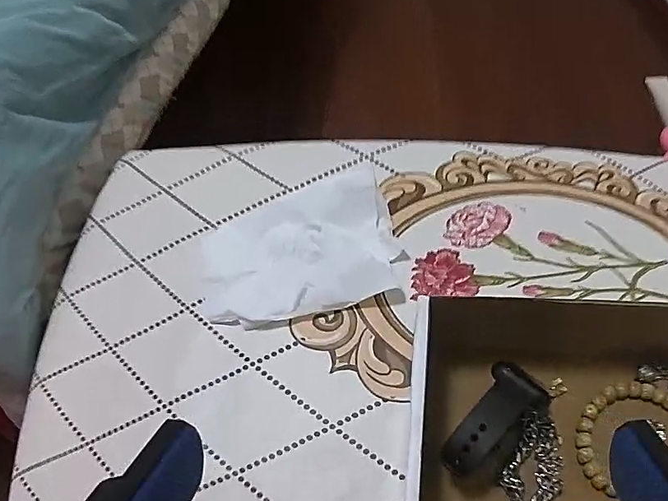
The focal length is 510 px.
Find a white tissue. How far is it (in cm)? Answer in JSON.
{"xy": [319, 248], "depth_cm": 32.3}
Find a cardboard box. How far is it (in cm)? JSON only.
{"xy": [589, 344], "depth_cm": 26.8}
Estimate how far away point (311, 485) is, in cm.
25.5
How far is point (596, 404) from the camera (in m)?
0.269
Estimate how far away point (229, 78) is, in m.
1.115
